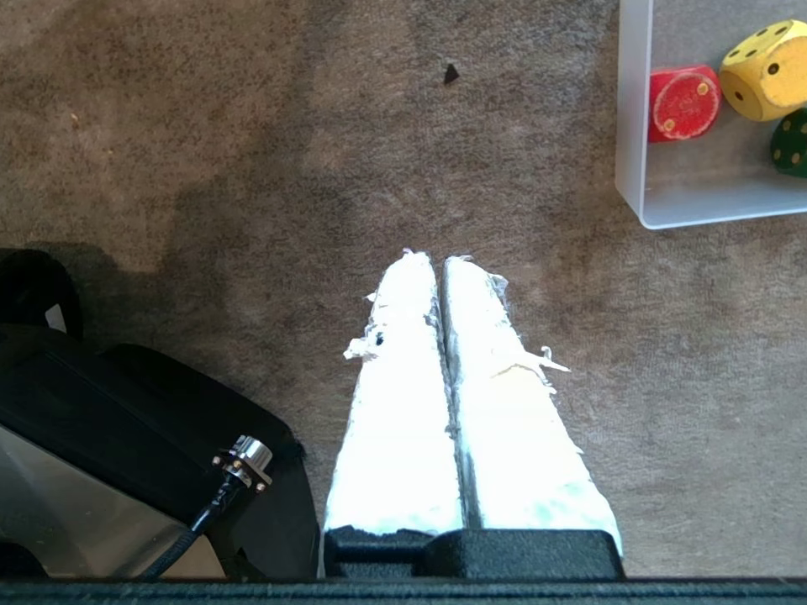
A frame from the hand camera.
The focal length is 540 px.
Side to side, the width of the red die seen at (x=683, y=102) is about 4.9 cm.
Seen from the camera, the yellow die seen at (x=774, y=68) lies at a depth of 36.3 cm.
